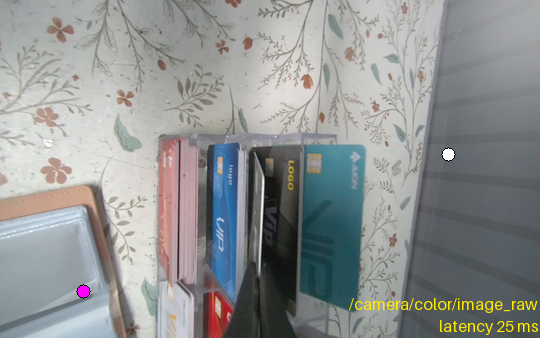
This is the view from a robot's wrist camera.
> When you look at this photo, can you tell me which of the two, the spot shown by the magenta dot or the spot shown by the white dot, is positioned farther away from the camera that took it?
spot shown by the white dot
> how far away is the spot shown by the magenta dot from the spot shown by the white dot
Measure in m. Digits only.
0.483
